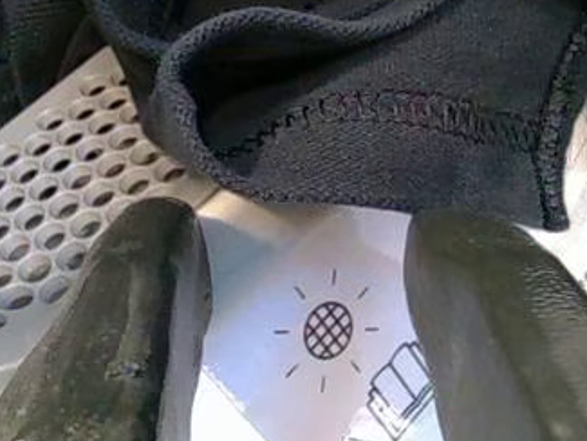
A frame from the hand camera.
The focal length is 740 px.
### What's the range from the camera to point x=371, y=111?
0.110 m

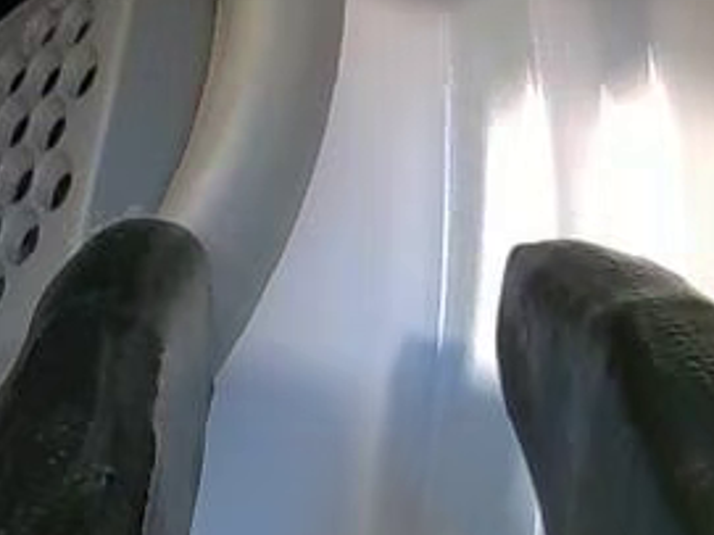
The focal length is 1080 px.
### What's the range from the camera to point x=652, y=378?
0.073 m

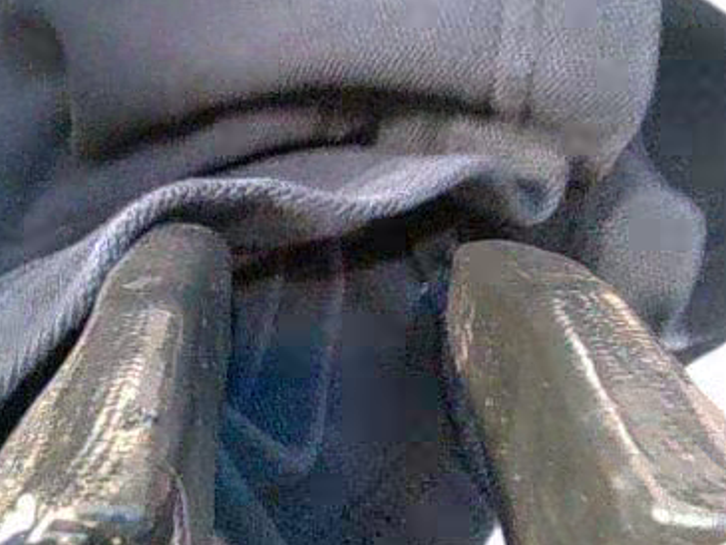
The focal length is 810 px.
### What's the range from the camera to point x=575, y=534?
0.065 m

